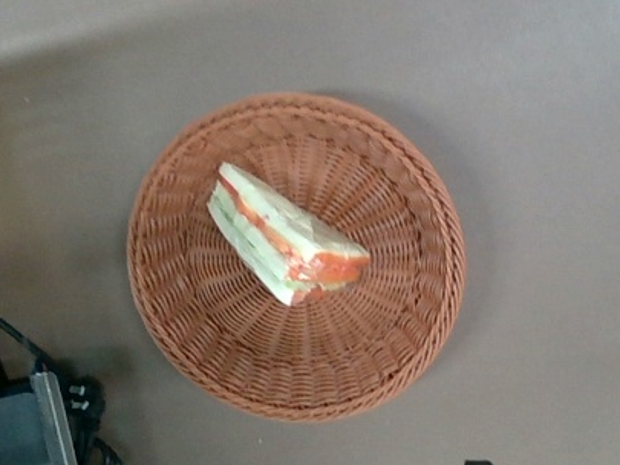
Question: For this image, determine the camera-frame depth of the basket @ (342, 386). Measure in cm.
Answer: 55

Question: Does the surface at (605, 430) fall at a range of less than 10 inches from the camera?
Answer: No.

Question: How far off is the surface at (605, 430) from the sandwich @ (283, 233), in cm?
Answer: 38

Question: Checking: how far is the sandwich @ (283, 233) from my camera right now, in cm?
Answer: 46

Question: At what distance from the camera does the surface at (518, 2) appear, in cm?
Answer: 50

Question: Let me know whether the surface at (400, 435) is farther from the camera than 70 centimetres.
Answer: No.

